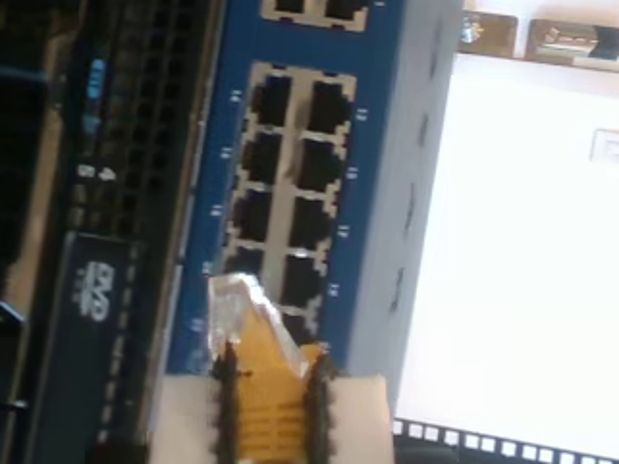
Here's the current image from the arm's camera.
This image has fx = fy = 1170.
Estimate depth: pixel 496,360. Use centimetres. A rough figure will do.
104 centimetres.
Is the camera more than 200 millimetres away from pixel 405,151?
Yes.
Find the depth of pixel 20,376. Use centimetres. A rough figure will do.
28 centimetres.
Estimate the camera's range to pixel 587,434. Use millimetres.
1017 millimetres.
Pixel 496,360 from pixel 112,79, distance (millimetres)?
809 millimetres.
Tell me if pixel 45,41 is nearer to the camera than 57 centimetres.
Yes.
